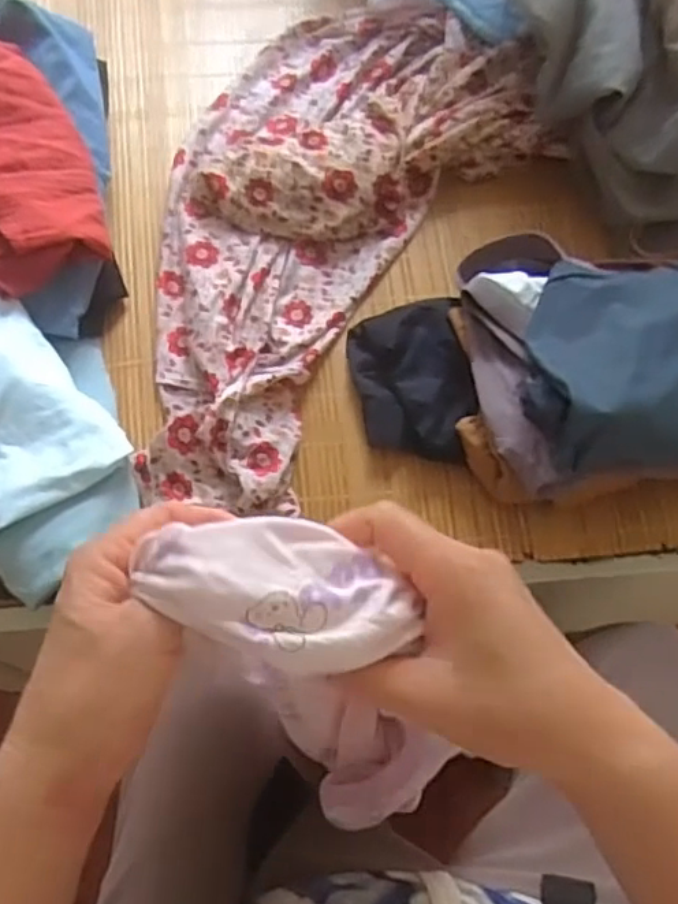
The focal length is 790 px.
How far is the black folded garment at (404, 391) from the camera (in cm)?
71.7
